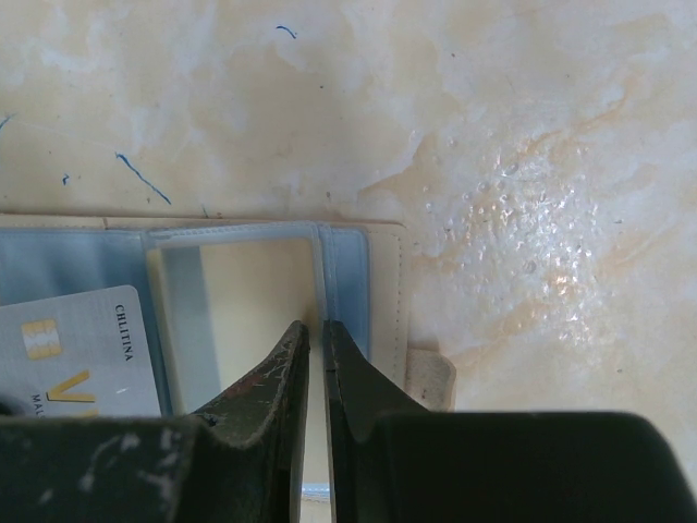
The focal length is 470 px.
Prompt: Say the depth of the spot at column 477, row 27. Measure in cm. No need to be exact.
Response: 13 centimetres

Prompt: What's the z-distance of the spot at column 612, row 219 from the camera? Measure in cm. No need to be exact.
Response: 14 centimetres

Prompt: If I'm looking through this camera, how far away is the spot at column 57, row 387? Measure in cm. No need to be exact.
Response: 13 centimetres

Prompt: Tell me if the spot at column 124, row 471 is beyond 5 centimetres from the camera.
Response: No

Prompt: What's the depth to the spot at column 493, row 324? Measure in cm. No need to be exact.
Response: 15 centimetres

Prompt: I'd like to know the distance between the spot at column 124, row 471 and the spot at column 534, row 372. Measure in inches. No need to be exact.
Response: 6 inches

